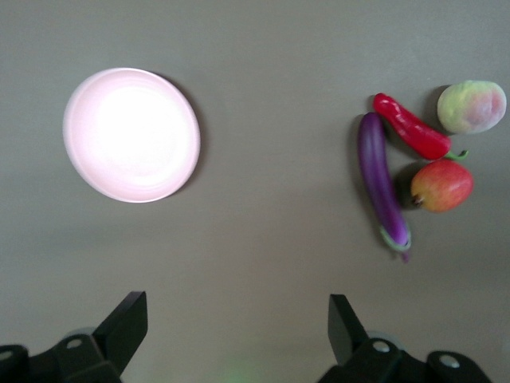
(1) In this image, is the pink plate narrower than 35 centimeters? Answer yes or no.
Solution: Yes
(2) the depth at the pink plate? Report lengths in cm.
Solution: It's roughly 47.4 centimeters from the lens.
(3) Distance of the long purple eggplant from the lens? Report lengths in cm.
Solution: 48.8 centimeters, roughly.
